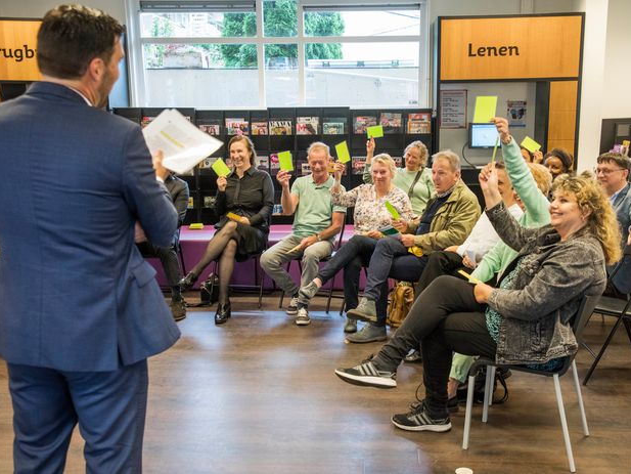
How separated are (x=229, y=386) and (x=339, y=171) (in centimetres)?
212

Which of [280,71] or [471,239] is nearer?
[471,239]

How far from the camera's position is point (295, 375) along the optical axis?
344 centimetres

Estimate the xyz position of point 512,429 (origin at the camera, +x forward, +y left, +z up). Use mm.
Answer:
(2766, -947, -922)

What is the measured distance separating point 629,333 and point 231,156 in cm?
325

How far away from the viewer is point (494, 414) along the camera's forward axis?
294 centimetres

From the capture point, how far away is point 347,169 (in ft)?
21.2

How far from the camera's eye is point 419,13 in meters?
7.04

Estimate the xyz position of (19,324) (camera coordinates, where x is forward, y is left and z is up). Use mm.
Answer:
(1405, 716, -211)

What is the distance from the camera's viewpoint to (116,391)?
4.95ft

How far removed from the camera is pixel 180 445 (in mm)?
2637

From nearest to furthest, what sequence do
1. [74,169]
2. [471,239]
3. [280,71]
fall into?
1. [74,169]
2. [471,239]
3. [280,71]

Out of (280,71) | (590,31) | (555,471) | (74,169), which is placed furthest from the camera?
(280,71)

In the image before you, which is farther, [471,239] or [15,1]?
[15,1]

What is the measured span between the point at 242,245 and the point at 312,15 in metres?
3.67

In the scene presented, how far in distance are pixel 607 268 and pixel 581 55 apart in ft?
11.6

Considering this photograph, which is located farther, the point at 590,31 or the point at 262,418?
the point at 590,31

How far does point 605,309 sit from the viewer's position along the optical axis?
337cm

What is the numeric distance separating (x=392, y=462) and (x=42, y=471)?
4.69 feet

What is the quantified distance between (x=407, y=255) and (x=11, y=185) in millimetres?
2961

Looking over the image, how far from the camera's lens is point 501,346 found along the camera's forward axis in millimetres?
2378

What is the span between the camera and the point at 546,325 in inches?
91.4

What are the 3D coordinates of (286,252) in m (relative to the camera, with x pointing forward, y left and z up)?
(4.74, 0.23, -0.13)
